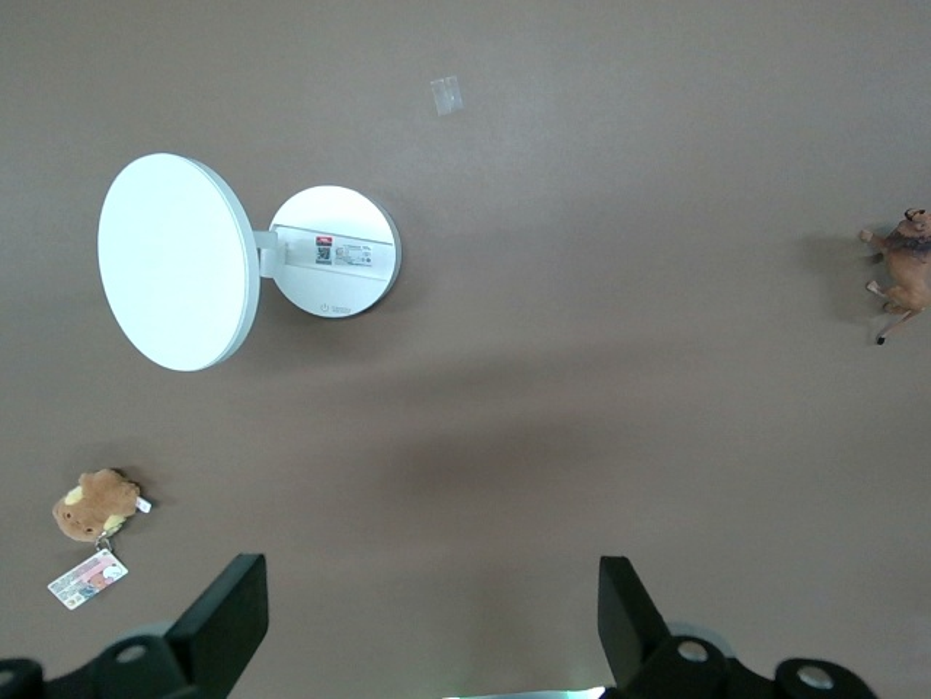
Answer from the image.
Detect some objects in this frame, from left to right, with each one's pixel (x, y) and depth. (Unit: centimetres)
brown plush keychain: [96, 508], 57.1 cm
white round stand: [182, 264], 30.2 cm
clear tape piece: [448, 99], 50.9 cm

